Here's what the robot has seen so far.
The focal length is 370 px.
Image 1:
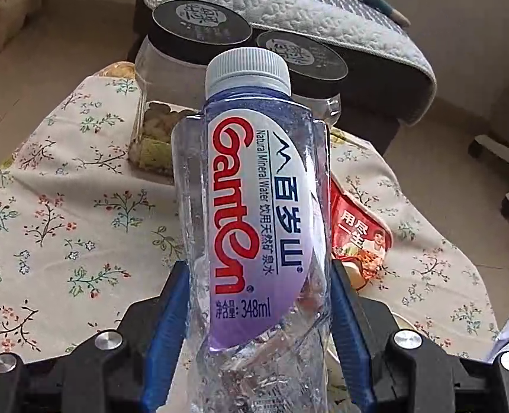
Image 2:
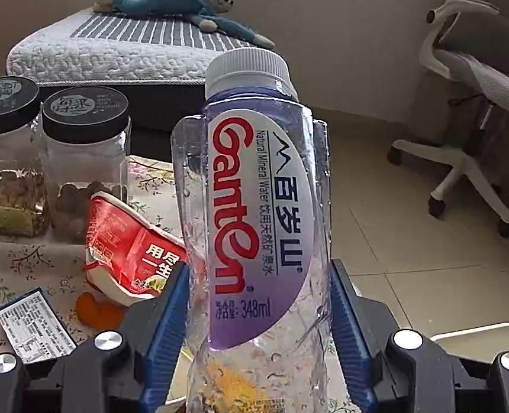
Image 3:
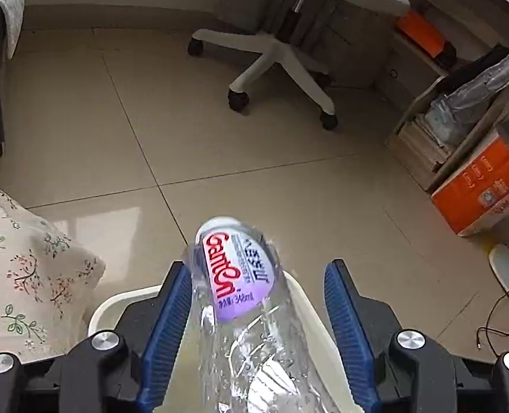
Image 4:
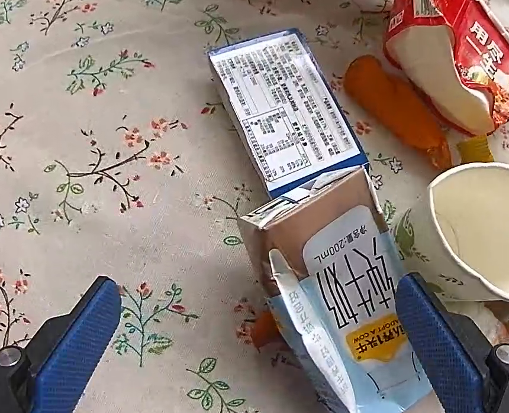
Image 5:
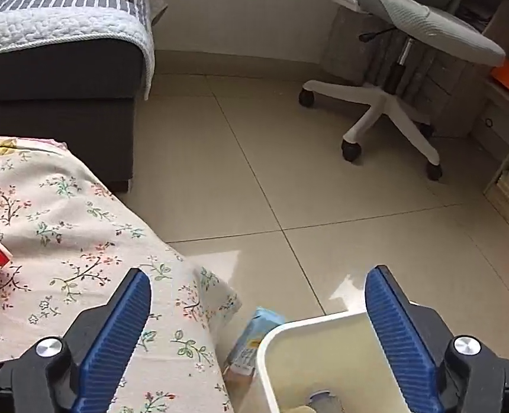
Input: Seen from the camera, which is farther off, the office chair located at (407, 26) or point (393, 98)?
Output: Point (393, 98)
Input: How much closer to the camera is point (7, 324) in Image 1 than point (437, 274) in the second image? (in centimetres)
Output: 65.3 cm
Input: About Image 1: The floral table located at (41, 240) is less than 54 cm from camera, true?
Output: Yes
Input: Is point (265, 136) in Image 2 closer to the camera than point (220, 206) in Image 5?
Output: Yes
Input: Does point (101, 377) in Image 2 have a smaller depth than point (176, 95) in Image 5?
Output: Yes
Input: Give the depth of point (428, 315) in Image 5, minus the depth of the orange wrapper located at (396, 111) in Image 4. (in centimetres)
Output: -11.1 cm
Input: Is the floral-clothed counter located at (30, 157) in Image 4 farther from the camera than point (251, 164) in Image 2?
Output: Yes
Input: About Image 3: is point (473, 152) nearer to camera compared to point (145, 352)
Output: No
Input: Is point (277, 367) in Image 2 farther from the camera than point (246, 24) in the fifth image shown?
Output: No
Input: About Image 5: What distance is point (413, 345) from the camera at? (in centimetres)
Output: 7.9 cm
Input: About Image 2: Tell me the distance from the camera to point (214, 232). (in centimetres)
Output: 9.4 cm
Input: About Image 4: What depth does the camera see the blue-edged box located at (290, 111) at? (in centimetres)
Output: 18.3 cm
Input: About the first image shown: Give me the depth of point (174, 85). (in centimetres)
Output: 29.1 cm
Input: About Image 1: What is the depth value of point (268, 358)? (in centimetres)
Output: 8.7 cm
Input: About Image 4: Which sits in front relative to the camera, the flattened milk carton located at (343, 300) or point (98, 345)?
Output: Point (98, 345)
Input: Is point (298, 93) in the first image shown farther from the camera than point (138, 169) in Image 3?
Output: No
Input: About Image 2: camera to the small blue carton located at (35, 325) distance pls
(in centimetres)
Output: 27.5 cm
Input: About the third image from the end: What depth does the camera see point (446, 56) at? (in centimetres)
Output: 118.2 cm
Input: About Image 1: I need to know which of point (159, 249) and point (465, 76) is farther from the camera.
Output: Point (465, 76)
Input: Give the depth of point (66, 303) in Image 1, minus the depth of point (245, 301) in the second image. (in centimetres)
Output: 17.1 cm
